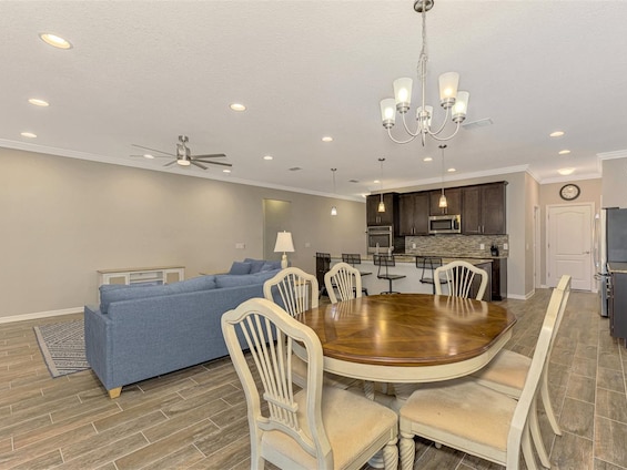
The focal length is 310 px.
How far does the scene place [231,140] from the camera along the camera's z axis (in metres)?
4.56

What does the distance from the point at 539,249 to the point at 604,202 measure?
2.38 meters

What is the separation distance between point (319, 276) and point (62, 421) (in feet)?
16.5

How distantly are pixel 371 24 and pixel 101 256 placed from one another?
575cm

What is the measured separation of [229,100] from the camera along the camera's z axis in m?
3.24

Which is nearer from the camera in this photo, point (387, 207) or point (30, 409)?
point (30, 409)

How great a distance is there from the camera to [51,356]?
140 inches

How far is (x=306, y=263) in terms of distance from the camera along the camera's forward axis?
9023mm

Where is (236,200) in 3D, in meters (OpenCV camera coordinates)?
(-1.82, -0.84, 7.50)

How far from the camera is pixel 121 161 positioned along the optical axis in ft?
19.0

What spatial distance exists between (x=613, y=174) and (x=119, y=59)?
7131 millimetres

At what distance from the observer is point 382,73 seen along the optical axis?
2.63 metres

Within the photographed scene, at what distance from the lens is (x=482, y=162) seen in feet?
18.7

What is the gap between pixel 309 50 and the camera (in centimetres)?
234

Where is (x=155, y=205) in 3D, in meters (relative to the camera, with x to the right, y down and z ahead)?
(-3.09, -0.58, 6.25)

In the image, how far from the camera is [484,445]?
124 cm

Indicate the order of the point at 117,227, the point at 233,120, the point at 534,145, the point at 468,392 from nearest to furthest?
the point at 468,392 → the point at 233,120 → the point at 534,145 → the point at 117,227

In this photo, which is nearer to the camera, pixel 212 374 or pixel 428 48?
pixel 428 48

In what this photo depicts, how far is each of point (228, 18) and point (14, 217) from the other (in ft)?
16.6

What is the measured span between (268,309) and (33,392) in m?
2.93

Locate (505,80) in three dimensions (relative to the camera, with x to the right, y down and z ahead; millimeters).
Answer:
(1745, -1403, 2691)

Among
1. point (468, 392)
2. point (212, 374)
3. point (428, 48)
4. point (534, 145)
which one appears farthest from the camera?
point (534, 145)

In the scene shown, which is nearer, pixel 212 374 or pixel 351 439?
pixel 351 439
